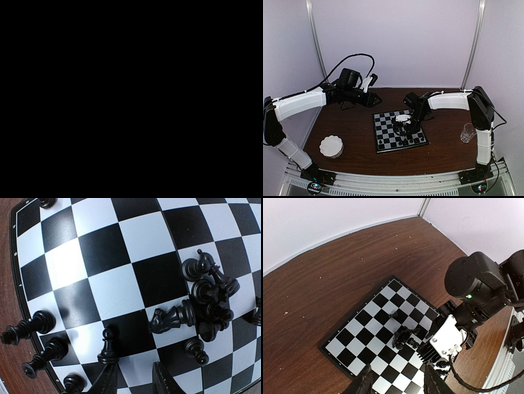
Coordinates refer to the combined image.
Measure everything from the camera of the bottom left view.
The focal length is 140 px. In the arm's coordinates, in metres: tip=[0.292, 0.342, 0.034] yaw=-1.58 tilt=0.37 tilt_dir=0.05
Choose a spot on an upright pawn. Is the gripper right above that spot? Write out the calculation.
Upright pawn: at (107, 347)
Spot straight below the gripper: (134, 365)
Error right in the image ≈ -0.018 m
Error up in the image ≈ 0.018 m
Image right, in the arm's axes = (cos(yaw), sin(yaw)) = (cos(-1.58), sin(-1.58)) = (-0.009, -1.000)
Image up, in the arm's axes = (-sin(yaw), cos(yaw)) = (1.000, -0.009)
Move = error right × image right + error up × image up = -0.018 × (-0.009, -1.000) + 0.018 × (1.000, -0.009) = (0.018, 0.018) m
Target = tip + move = (0.292, 0.342) + (0.018, 0.018) = (0.310, 0.360) m
Length of the move = √(0.018² + 0.018²) = 0.025 m
Lined up (within 0.02 m)? 0.025 ≥ 0.02, so no
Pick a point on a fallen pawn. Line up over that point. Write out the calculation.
Fallen pawn: at (198, 351)
Spot straight below the gripper: (134, 365)
Error right in the image ≈ 0.043 m
Error up in the image ≈ 0.016 m
Image right, in the arm's axes = (cos(yaw), sin(yaw)) = (cos(-1.58), sin(-1.58)) = (-0.009, -1.000)
Image up, in the arm's axes = (-sin(yaw), cos(yaw)) = (1.000, -0.009)
Move = error right × image right + error up × image up = 0.043 × (-0.009, -1.000) + 0.016 × (1.000, -0.009) = (0.016, -0.043) m
Target = tip + move = (0.292, 0.342) + (0.016, -0.043) = (0.308, 0.299) m
Length of the move = √(0.016² + (-0.043)²) = 0.046 m
Already lined up (within 0.02 m)? 0.046 ≥ 0.02, so no
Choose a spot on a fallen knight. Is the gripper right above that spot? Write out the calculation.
Fallen knight: at (169, 318)
Spot straight below the gripper: (134, 365)
Error right in the image ≈ 0.023 m
Error up in the image ≈ 0.040 m
Image right, in the arm's axes = (cos(yaw), sin(yaw)) = (cos(-1.58), sin(-1.58)) = (-0.009, -1.000)
Image up, in the arm's axes = (-sin(yaw), cos(yaw)) = (1.000, -0.009)
Move = error right × image right + error up × image up = 0.023 × (-0.009, -1.000) + 0.040 × (1.000, -0.009) = (0.040, -0.023) m
Target = tip + move = (0.292, 0.342) + (0.040, -0.023) = (0.332, 0.319) m
Length of the move = √(0.040² + (-0.023)²) = 0.046 m
Lined up (within 0.02 m)? 0.046 ≥ 0.02, so no
